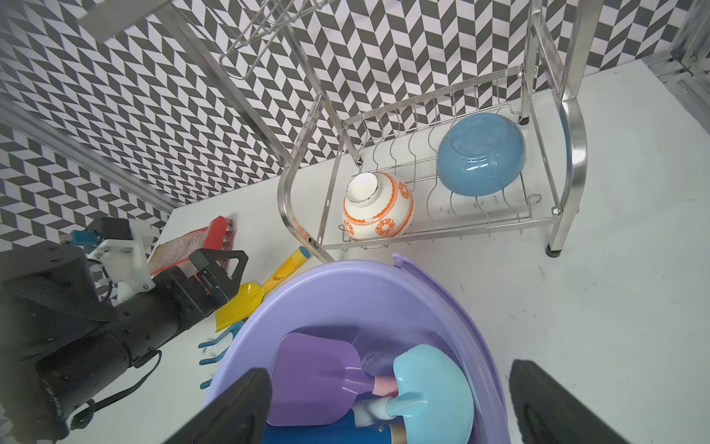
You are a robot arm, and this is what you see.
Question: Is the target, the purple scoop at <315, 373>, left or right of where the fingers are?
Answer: Left

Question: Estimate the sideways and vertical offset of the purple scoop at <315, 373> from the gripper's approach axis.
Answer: 58 millimetres to the left and 128 millimetres down

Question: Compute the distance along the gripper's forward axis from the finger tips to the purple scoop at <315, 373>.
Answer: About 92 millimetres

